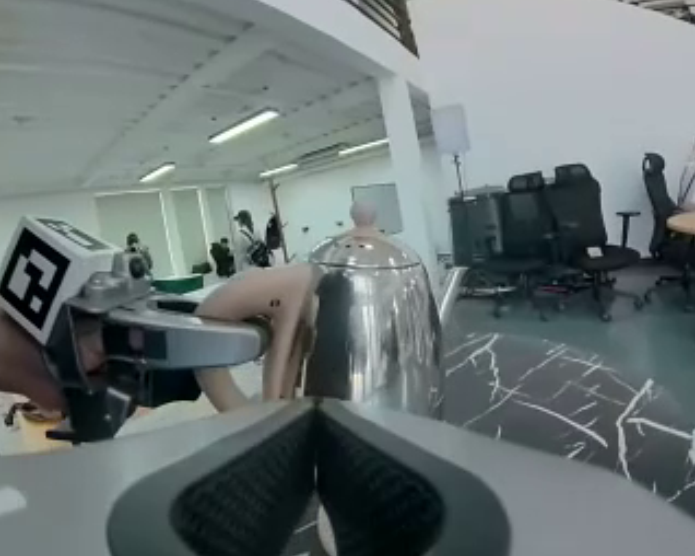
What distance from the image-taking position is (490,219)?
3036 mm

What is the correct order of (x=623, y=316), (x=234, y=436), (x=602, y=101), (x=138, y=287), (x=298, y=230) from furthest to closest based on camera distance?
(x=298, y=230) > (x=602, y=101) > (x=623, y=316) > (x=138, y=287) > (x=234, y=436)

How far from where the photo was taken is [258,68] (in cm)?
289.5

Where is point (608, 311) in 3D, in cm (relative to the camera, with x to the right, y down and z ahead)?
(207.5, 31.4, 228.2)

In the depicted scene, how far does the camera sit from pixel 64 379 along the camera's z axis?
0.17m

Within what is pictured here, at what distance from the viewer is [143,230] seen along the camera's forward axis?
15.983ft

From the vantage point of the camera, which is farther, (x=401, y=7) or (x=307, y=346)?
(x=401, y=7)

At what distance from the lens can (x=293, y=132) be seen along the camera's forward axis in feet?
14.79

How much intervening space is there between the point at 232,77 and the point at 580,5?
394.0 centimetres

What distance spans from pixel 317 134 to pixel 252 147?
1.06 metres

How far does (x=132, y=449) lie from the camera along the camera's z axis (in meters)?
0.06

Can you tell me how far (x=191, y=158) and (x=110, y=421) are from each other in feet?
17.67

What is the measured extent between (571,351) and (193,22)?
115.15 inches

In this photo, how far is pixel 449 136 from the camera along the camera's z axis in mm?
2640

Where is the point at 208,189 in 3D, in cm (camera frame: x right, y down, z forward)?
(-229.6, -143.9, 504.1)

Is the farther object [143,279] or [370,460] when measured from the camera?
[143,279]

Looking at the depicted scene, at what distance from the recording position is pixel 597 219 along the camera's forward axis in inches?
97.10

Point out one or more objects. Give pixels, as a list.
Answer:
- kettle [374, 322]
